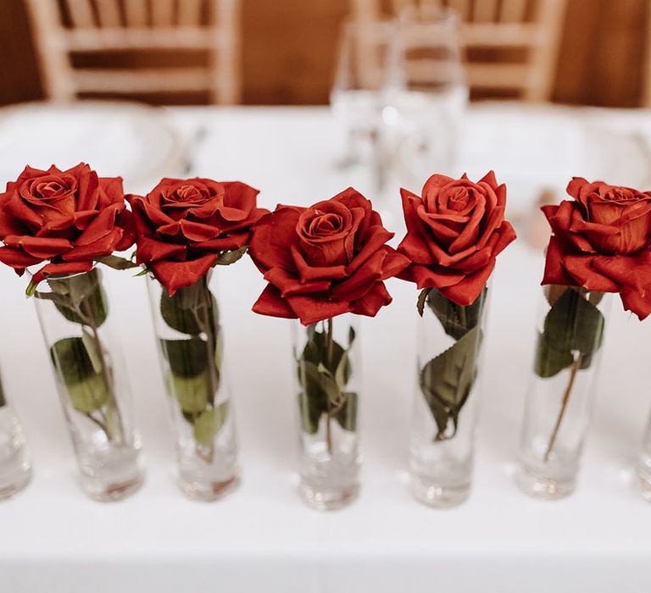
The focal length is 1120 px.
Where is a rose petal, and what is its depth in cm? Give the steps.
Location: (293, 283)
Edge pixels: (264, 277), (326, 290)
Span in the image = sqrt((326 - 264)^2 + (290 - 277)^2) = 63 px
True span ≈ 3.6 cm
Depth = focal length * true span / span in the image = 1120 * 3.6 / 63 = 64.0 cm
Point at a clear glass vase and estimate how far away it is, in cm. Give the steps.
Location: (91, 383)
Edge pixels: (66, 276), (119, 498)
Span in the image = sqrt((119 - 66)^2 + (498 - 276)^2) = 228 px
True span ≈ 15.2 cm
Depth = focal length * true span / span in the image = 1120 * 15.2 / 228 = 74.7 cm
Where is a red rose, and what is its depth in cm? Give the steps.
Location: (324, 260)
Edge pixels: (259, 268), (403, 257)
Span in the image = sqrt((403 - 259)^2 + (268 - 257)^2) = 144 px
True span ≈ 8.4 cm
Depth = focal length * true span / span in the image = 1120 * 8.4 / 144 = 65.3 cm
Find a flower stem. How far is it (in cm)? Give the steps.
Location: (329, 366)
Edge pixels: (329, 454), (331, 317)
Span in the image = sqrt((331 - 329)^2 + (454 - 317)^2) = 137 px
True span ≈ 8.6 cm
Depth = focal length * true span / span in the image = 1120 * 8.6 / 137 = 70.3 cm
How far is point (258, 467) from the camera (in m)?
0.82
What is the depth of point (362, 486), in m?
0.80
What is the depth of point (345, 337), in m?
0.71
